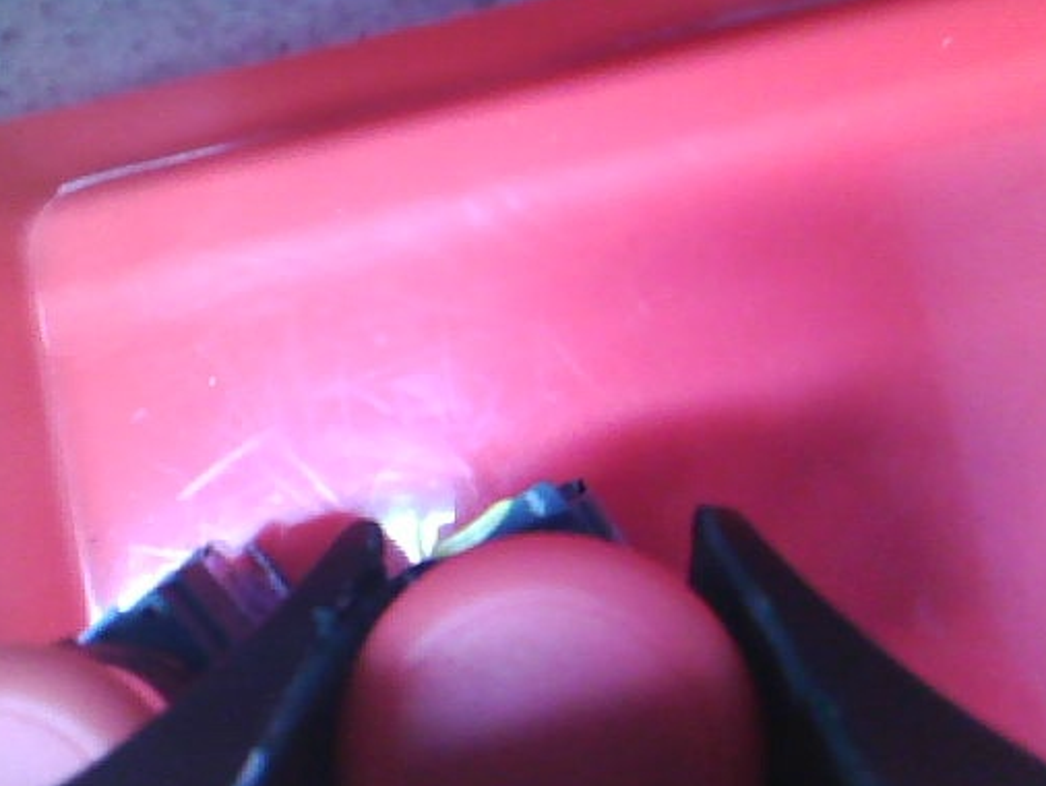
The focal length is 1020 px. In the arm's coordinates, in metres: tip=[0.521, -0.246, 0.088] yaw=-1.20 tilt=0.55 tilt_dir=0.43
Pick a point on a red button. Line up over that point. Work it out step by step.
Red button: at (552, 693)
Where the gripper would land: (559, 597)
Error right in the image ≈ 0.001 m
Error up in the image ≈ -0.006 m
Image right, in the arm's axes = (cos(yaw), sin(yaw)) = (cos(-1.20), sin(-1.20)) = (0.362, -0.932)
Image up, in the arm's axes = (-sin(yaw), cos(yaw)) = (0.932, 0.362)
Move = error right × image right + error up × image up = 0.001 × (0.362, -0.932) + (-0.006) × (0.932, 0.362) = (-0.005, -0.003) m
Goal = tip + move = (0.521, -0.246) + (-0.005, -0.003) = (0.516, -0.249) m
Distance to move = √((-0.005)² + (-0.003)²) = 0.006 m
Lined up already (within 0.02 m)? 0.006 < 0.02, so yes
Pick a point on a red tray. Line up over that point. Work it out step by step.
Red tray: at (705, 236)
Where the gripper would land: (559, 597)
Error right in the image ≈ 0.026 m
Error up in the image ≈ 0.056 m
Image right, in the arm's axes = (cos(yaw), sin(yaw)) = (cos(-1.20), sin(-1.20)) = (0.362, -0.932)
Image up, in the arm's axes = (-sin(yaw), cos(yaw)) = (0.932, 0.362)
Move = error right × image right + error up × image up = 0.026 × (0.362, -0.932) + 0.056 × (0.932, 0.362) = (0.062, -0.004) m
Goal = tip + move = (0.521, -0.246) + (0.062, -0.004) = (0.583, -0.250) m
Distance to move = √(0.062² + (-0.004)²) = 0.062 m
Lined up already (within 0.02 m)? 0.062 ≥ 0.02, so no
